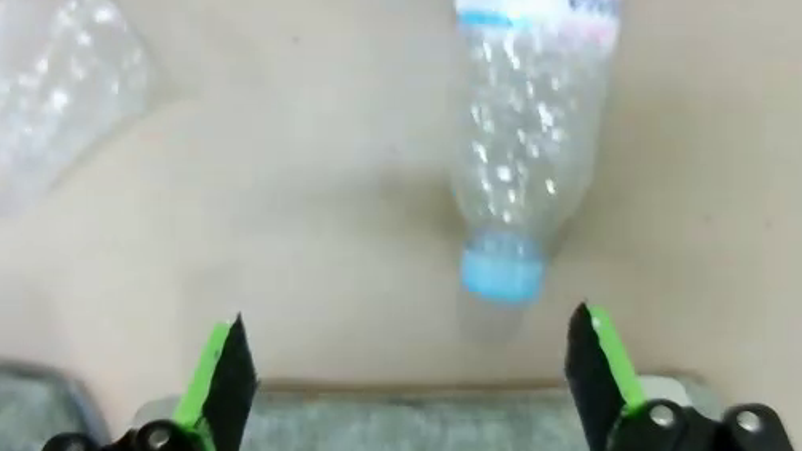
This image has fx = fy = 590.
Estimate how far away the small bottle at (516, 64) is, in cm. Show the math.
Real size ~ 5.3 cm
Opposite edges: (460, 64), (612, 66)
Apparent size = sqrt((612 - 460)**2 + (66 - 64)**2) = 152 px
Distance = focal length * real size / apparent size = 590 * 5.3 / 152 = 20.6 cm
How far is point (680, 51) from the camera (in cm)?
20.7
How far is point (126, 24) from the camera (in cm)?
24.9
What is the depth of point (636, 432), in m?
0.088
